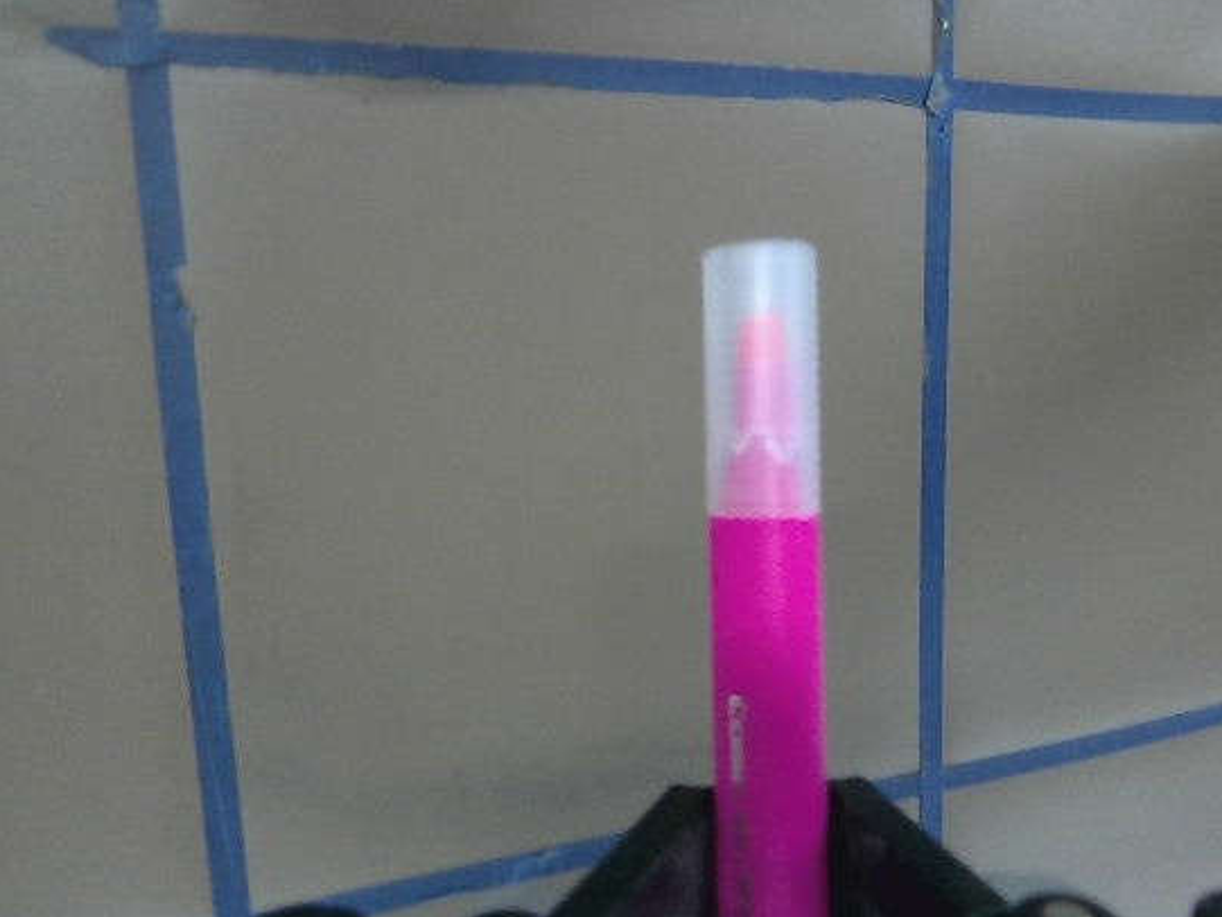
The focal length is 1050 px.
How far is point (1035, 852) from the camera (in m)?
0.412
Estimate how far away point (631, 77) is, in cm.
31.4
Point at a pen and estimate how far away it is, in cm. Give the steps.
Location: (760, 283)
Opposite edges: (712, 618), (821, 616)
Span in the image = √((821 - 712)² + (618 - 616)²) = 109 px
Actual span ≈ 1.4 cm
Depth = focal length × actual span / span in the image = 1050 × 1.4 / 109 = 13.5 cm
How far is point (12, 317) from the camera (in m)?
0.268
